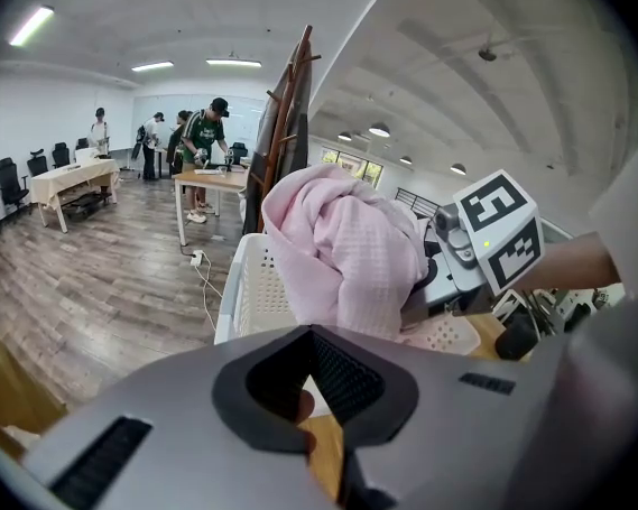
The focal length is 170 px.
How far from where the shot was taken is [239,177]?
4.843 feet

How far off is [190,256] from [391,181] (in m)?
6.07

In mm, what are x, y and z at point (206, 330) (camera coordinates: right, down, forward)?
(-724, 503, 931)

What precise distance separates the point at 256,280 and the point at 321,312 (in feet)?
0.68

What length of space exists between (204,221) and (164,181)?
2748 millimetres

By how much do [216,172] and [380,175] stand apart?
527.7 centimetres

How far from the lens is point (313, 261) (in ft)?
0.42

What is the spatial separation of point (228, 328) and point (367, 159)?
5.96 m

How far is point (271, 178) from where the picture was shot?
2.323 ft

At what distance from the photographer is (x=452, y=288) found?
0.13m

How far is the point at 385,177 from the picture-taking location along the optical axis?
5268 mm

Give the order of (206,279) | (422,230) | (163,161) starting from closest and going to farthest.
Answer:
(422,230) < (206,279) < (163,161)

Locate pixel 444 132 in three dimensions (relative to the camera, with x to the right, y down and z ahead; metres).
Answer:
(4.001, -3.743, 3.882)

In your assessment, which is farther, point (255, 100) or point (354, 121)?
point (354, 121)

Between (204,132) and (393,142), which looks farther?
(393,142)

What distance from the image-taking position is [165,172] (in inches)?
125.73

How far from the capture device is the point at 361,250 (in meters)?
0.12

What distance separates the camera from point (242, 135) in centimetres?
357.4

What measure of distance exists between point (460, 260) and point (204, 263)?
5.738ft

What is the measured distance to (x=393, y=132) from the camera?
4.43m

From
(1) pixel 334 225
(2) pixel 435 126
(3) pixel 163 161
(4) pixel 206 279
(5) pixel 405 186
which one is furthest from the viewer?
(5) pixel 405 186

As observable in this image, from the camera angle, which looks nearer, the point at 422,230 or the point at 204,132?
the point at 422,230

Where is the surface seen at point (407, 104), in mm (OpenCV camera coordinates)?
(2462, -3997, 3320)
